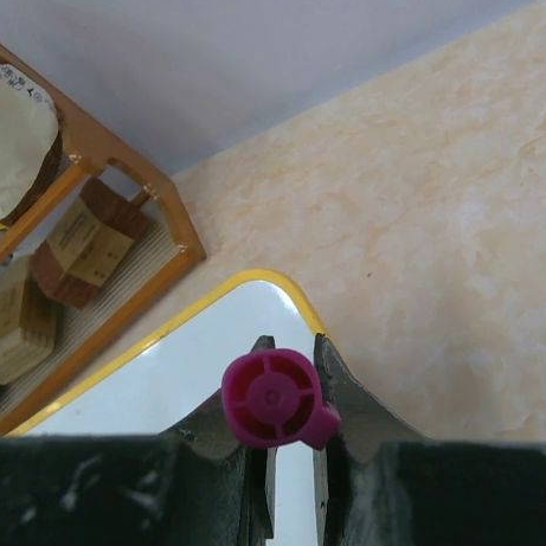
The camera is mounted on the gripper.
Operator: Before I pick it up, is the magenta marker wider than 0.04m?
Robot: No.
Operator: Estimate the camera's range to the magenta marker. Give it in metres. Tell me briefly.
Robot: From where the picture was taken, the magenta marker is about 0.08m away.
